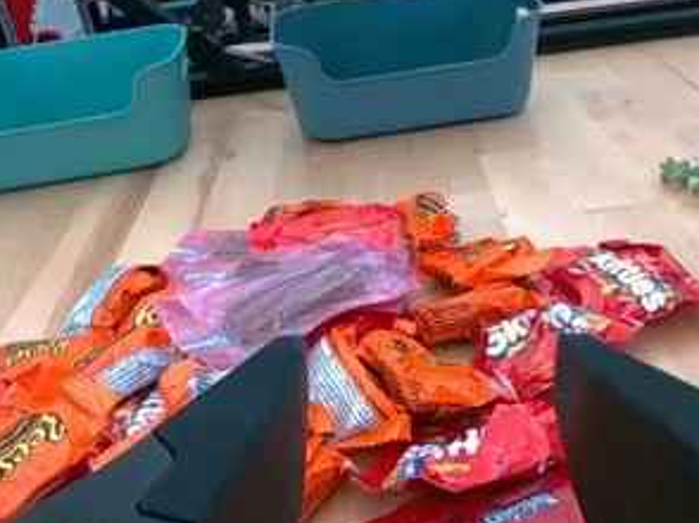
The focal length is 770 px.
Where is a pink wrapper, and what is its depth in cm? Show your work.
Pixel: (250, 295)
Edges: (162, 320), (352, 243)
Size in the image = sqrt((352 - 162)**2 + (320 - 243)**2) = 205 px
Real size ~ 10.0 cm
Distance = focal length * real size / size in the image = 770 * 10.0 / 205 = 37.6 cm
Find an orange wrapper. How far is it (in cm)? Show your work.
Pixel: (450, 317)
Edges: (420, 326), (537, 296)
Size in the image = sqrt((537 - 420)**2 + (326 - 296)**2) = 121 px
Real size ~ 5.5 cm
Distance = focal length * real size / size in the image = 770 * 5.5 / 121 = 35.0 cm
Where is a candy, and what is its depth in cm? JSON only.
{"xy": [436, 388], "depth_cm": 29.1}
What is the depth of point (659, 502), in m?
0.077
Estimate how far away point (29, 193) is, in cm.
58.3
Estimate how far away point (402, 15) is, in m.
0.592
